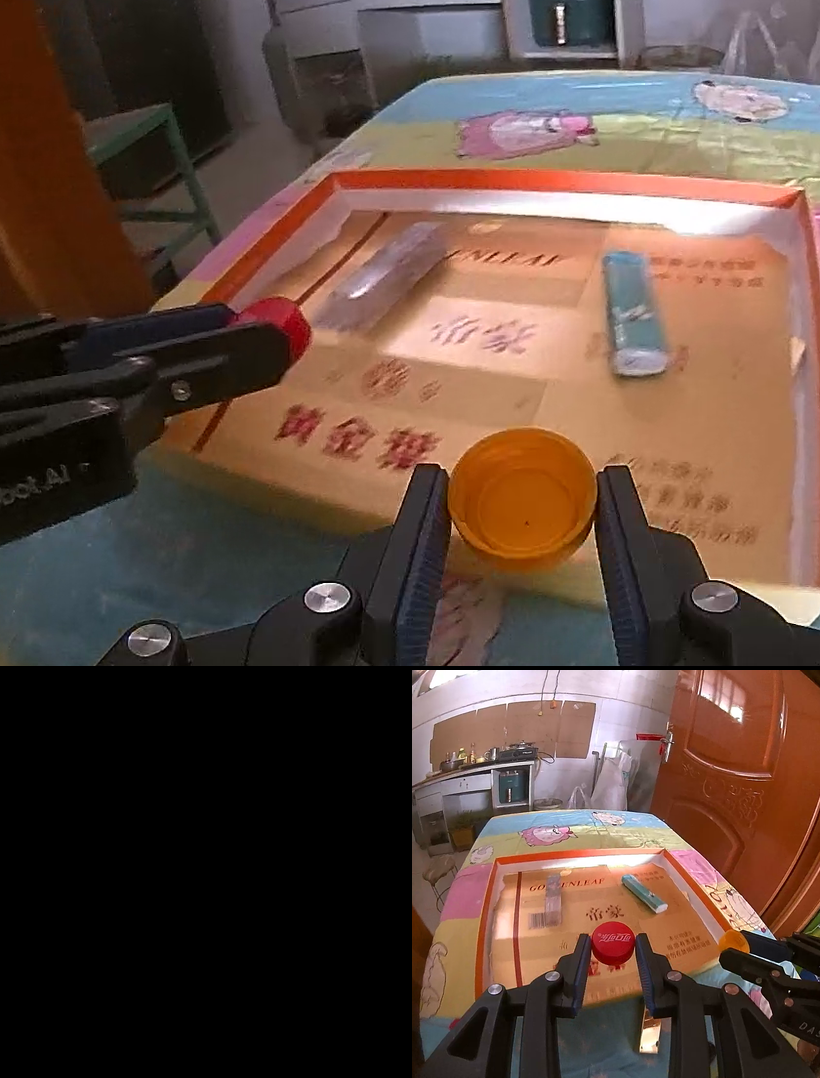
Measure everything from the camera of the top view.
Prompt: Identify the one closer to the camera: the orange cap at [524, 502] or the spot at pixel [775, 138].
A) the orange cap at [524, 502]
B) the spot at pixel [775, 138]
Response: A)

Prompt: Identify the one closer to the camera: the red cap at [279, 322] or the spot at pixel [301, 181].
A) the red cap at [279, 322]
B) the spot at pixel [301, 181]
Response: A)

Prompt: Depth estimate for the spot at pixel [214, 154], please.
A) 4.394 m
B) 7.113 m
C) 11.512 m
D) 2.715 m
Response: D)

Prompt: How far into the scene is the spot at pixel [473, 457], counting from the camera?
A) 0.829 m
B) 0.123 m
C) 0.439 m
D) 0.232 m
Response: B)

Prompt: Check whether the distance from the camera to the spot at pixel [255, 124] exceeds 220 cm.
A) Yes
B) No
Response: A)

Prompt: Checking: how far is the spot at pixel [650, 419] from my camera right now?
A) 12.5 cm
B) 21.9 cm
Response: B)

